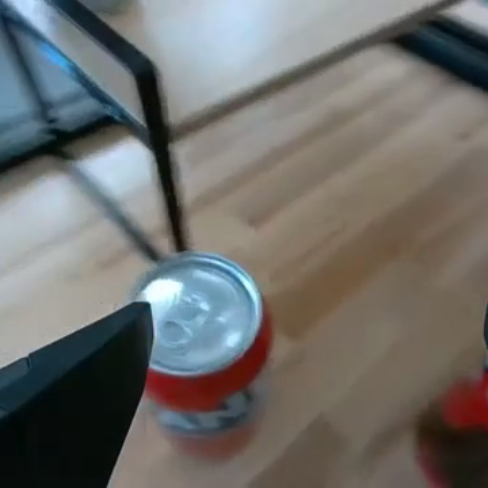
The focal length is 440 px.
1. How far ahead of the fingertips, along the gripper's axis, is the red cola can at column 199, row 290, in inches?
2.6 in
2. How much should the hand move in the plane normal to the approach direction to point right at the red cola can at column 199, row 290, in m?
0.043 m to the left, 0.022 m down
